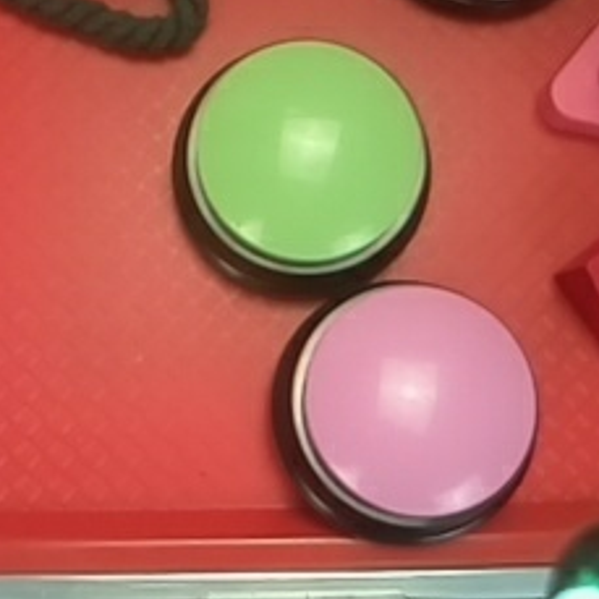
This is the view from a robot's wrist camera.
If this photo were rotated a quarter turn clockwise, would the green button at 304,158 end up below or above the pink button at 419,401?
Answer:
above
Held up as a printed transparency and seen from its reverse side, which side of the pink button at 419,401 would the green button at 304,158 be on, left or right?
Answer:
right
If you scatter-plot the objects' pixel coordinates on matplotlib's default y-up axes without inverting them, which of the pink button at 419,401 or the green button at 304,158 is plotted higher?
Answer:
the pink button
